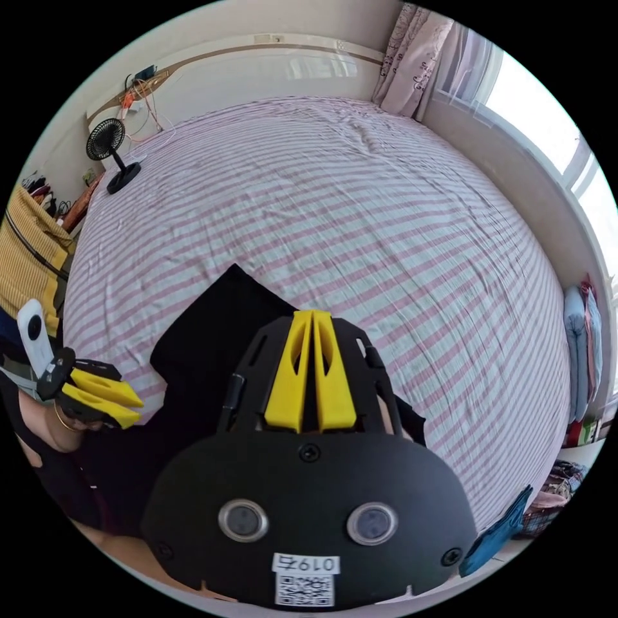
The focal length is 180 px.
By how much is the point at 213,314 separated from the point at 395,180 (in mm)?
580

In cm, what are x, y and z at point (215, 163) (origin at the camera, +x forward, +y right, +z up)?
(39.6, -29.9, 46.4)

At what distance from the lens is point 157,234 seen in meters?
0.30

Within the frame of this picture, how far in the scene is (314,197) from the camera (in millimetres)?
356

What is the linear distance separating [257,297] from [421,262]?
1.042 ft

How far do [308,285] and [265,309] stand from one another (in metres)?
0.08

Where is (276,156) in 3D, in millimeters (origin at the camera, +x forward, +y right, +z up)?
(413, -105, 467)

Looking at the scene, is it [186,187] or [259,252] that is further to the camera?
[186,187]

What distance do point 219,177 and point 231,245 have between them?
0.27 m

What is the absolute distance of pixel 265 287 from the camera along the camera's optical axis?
0.932ft

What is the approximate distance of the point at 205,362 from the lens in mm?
230

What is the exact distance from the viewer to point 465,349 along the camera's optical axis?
0.846 feet

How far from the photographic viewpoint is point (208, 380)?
0.727 feet

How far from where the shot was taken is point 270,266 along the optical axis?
29.7cm

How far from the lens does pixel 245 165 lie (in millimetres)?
393

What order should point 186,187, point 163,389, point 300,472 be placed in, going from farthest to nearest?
point 186,187
point 163,389
point 300,472

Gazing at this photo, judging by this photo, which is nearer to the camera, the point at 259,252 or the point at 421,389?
the point at 421,389

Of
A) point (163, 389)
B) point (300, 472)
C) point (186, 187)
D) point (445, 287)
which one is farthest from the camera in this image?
point (186, 187)

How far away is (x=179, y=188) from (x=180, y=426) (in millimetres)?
577

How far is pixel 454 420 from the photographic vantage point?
21.8 cm

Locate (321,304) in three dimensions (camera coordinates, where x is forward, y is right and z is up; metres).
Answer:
(0.279, 0.015, 0.014)

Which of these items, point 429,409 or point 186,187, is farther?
point 186,187

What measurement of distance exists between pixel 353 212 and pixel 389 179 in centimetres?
22.5
